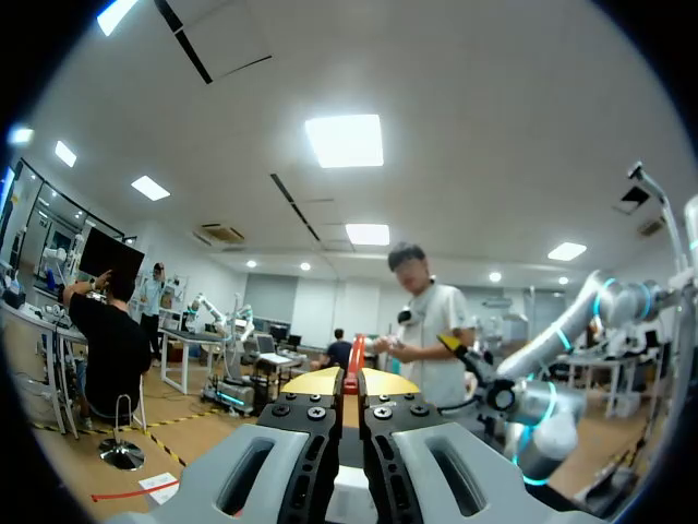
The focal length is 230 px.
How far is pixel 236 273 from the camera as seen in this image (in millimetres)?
5719

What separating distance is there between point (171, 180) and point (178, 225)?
161.1 centimetres

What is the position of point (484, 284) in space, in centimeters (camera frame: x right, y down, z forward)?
(310.5, 34.4, 487.5)

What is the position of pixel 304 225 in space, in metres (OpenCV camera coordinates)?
(-0.738, -0.666, 3.370)

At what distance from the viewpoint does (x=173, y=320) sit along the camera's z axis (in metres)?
3.555

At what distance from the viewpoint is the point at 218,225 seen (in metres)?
3.460

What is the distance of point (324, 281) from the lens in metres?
5.370

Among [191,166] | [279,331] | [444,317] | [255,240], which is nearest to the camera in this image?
[444,317]

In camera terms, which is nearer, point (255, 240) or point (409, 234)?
point (409, 234)

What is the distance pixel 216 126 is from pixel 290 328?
4.559 m

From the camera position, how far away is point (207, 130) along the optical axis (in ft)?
4.991

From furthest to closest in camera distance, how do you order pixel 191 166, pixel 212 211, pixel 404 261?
pixel 212 211 → pixel 191 166 → pixel 404 261

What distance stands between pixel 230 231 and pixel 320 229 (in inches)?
67.28

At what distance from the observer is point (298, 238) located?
386.6 centimetres

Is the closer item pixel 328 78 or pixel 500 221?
pixel 328 78

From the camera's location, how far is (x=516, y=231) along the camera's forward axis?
282.6 centimetres

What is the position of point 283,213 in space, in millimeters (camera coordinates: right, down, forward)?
(-993, -789, 3060)

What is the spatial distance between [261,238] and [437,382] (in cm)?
385.7

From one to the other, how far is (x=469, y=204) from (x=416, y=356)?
2225mm

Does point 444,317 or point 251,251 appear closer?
point 444,317

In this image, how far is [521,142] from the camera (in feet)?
4.517

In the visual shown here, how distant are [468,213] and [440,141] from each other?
1.272 metres

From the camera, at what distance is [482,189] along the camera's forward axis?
83.93 inches
